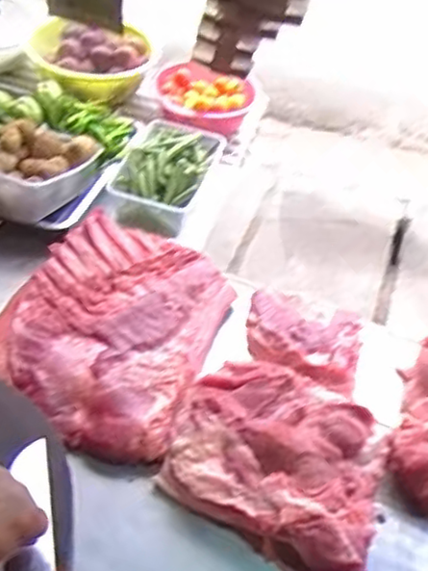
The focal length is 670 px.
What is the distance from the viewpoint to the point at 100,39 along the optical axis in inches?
56.10

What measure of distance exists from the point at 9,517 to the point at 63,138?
828 mm

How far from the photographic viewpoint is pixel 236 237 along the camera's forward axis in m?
2.216

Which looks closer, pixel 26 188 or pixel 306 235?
pixel 26 188

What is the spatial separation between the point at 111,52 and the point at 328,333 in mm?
781

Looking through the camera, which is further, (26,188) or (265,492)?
(26,188)

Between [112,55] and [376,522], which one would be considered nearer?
[376,522]

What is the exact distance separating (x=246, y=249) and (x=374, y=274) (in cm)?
42.5

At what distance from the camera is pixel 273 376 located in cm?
90.7

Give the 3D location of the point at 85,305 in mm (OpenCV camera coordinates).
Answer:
(-194, 30, 996)

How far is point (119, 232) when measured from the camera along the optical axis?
1.090 metres

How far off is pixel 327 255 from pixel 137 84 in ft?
3.439

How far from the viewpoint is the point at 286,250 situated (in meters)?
2.233

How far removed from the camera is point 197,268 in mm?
1067

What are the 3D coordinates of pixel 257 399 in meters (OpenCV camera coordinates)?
(0.057, 0.152, 0.896)

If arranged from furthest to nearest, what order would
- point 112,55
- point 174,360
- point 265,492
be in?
point 112,55 > point 174,360 > point 265,492

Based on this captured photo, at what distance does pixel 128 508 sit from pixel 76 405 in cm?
15.1

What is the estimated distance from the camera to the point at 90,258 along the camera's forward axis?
1049mm

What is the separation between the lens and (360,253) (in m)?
2.277

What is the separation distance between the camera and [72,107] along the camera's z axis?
128.2cm

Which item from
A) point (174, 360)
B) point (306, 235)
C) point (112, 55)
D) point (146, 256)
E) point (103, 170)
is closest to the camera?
point (174, 360)

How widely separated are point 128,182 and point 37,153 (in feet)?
0.551

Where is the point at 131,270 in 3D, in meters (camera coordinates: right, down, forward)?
(-0.131, -0.024, 1.046)
